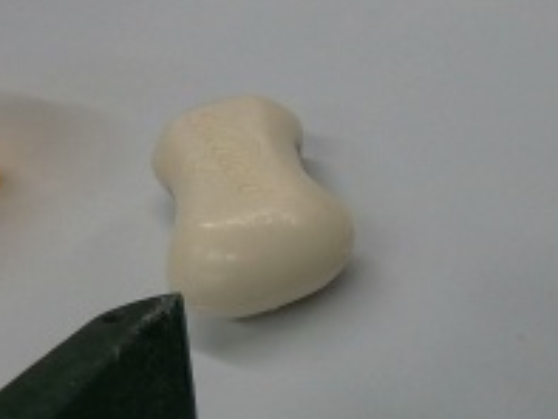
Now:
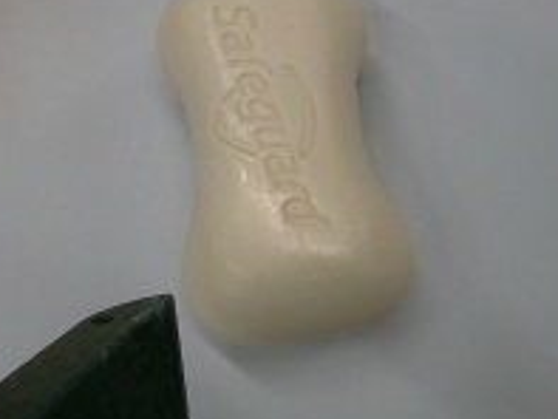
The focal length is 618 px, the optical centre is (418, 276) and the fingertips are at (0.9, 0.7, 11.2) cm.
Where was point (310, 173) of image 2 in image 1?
[259, 173]
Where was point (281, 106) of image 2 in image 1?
[236, 147]
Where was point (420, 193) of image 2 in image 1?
[365, 221]
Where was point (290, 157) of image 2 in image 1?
[244, 169]
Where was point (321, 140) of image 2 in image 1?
[267, 158]
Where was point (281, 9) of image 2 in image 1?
[235, 108]
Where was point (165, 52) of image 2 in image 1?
[157, 160]
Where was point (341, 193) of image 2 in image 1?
[283, 181]
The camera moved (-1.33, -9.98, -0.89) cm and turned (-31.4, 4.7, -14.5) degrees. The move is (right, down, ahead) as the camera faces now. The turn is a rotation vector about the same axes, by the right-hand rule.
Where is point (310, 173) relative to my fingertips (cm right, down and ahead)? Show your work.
In image 1: (259, 173)
Lens distortion: small
Without the rotation = (259, 173) rotated by (31.4, -4.7, 14.5) degrees = (236, -332)
Parallax in y = -332 - 173 = -505 px
Pixels from centre = -332 - 276 = -608 px
Depth = (focal length * move down - pixels from centre * move ahead) / parallax = (618 * (-9.98) - (-608) * (-0.89)) / (-505) = (-6167.64 - 541.12) / (-505) = -6708.76 / (-505) = 13.3 cm
Right of the camera = (x - centre x) * depth / focal length = (310 - 418) * 13.3 / 618 = -2.3 cm
Down from the camera = (y - centre y) * depth / focal length = (173 - 276) * 13.3 / 618 = -2.2 cm
Offset = (right, down, depth) - fingertips = (-2.3, -2.2, 13.3) - (0.9, 0.7, 11.2) = (-3.2, -2.9, 2.1) cm
Is that point where the fingertips would close? no
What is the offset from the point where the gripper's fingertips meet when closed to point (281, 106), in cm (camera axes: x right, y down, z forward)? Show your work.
In image 1: (236, 147)
Lens distortion: small
Without the rotation = (236, 147) rotated by (31.4, -4.7, 14.5) degrees = (207, -392)
Parallax in y = -392 - 106 = -498 px
Pixels from centre = -392 - 276 = -668 px
Depth = (focal length * move down - pixels from centre * move ahead) / parallax = (618 * (-9.98) - (-668) * (-0.89)) / (-498) = (-6167.64 - 594.52) / (-498) = -6762.16 / (-498) = 13.6 cm
Right of the camera = (x - centre x) * depth / focal length = (281 - 418) * 13.6 / 618 = -3.0 cm
Down from the camera = (y - centre y) * depth / focal length = (106 - 276) * 13.6 / 618 = -3.7 cm
Offset = (right, down, depth) - fingertips = (-3.0, -3.7, 13.6) - (0.9, 0.7, 11.2) = (-3.9, -4.4, 2.4) cm
Is that point where the fingertips would close? no
